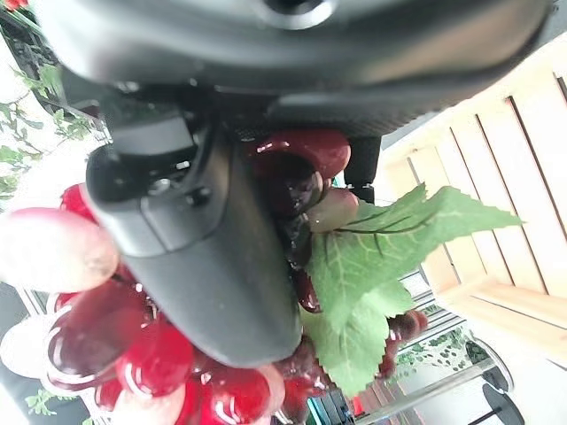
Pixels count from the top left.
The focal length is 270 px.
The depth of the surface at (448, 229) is 10.3 centimetres.
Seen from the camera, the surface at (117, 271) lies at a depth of 8.6 centimetres.
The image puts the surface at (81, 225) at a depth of 8.1 centimetres.
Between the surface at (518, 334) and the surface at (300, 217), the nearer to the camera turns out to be the surface at (300, 217).
